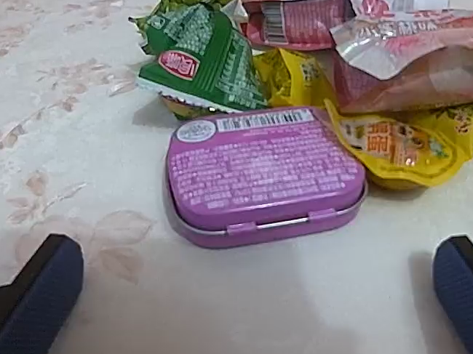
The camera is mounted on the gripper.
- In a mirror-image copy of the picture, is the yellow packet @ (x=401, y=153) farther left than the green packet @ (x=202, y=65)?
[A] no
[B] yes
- [B]
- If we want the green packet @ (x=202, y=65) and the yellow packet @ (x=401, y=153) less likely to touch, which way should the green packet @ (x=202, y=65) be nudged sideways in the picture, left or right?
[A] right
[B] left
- [B]
